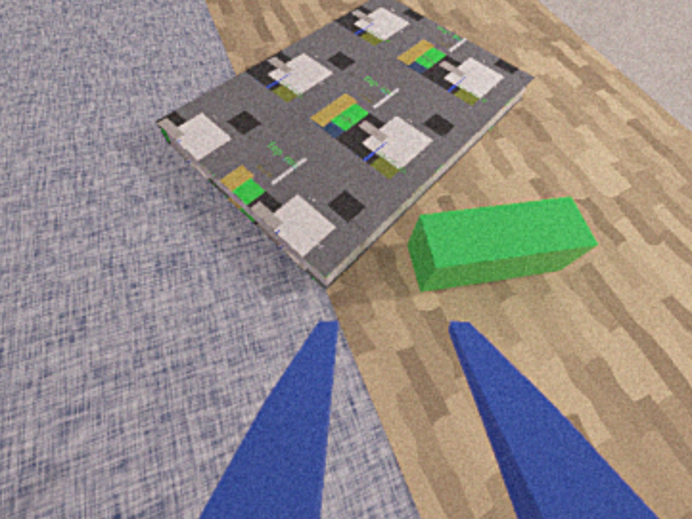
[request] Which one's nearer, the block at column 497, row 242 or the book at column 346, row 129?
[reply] The block is nearer.
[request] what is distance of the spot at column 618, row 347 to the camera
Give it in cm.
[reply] Approximately 21.4 cm.
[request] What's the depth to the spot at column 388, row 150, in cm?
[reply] That's 24.0 cm.
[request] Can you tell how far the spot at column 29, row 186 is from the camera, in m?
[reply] Around 0.244 m.
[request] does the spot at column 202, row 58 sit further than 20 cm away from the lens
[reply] yes
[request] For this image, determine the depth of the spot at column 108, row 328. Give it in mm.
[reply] The camera is 209 mm from the spot at column 108, row 328.
